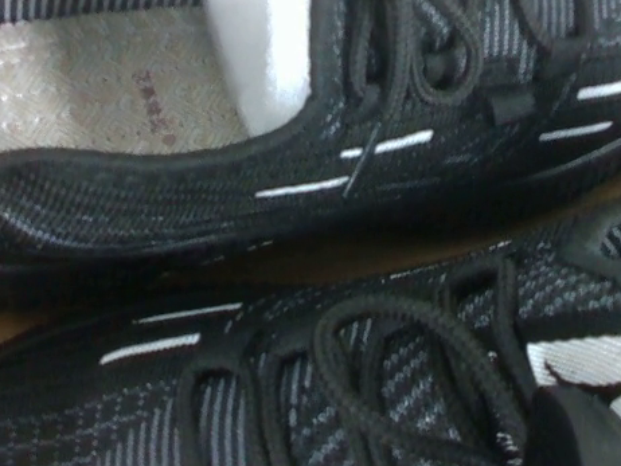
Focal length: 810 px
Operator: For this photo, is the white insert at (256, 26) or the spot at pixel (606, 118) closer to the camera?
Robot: That's the white insert at (256, 26).
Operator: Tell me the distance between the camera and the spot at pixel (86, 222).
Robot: Estimated at 17.5cm.
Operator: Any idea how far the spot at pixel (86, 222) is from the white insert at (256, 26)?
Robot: The distance is about 5.5cm.
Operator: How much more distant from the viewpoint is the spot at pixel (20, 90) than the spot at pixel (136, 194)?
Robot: Around 3.8cm, I think.
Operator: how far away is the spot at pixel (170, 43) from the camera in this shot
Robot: Somewhere near 21.5cm.
